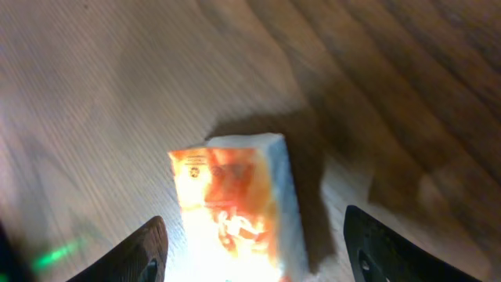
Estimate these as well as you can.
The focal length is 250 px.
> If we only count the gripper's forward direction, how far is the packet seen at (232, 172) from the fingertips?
0.5 in
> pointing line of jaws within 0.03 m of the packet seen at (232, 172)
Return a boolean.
True
